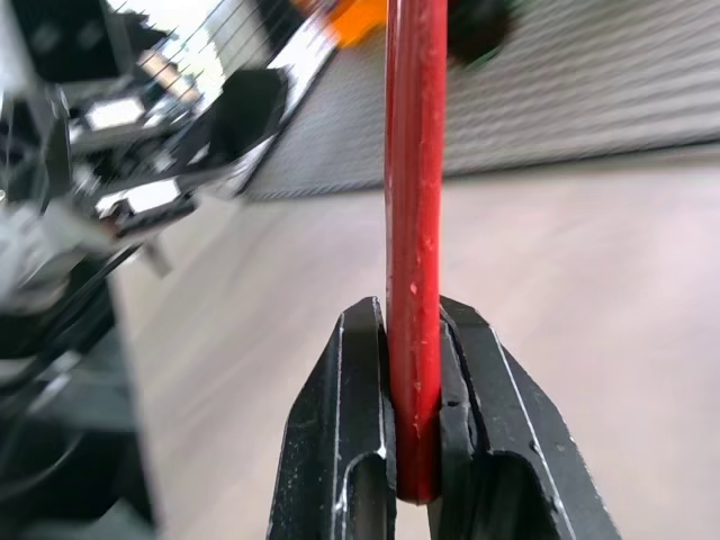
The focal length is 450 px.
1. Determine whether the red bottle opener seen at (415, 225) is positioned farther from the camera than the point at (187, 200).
no
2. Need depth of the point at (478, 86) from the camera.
around 0.268 m
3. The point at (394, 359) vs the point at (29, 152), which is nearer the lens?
the point at (394, 359)
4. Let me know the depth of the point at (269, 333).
around 0.278 m
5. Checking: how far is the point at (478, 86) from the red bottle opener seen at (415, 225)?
around 0.240 m
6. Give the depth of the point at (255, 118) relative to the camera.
around 0.188 m
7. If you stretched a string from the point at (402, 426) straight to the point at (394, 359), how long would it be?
around 0.010 m
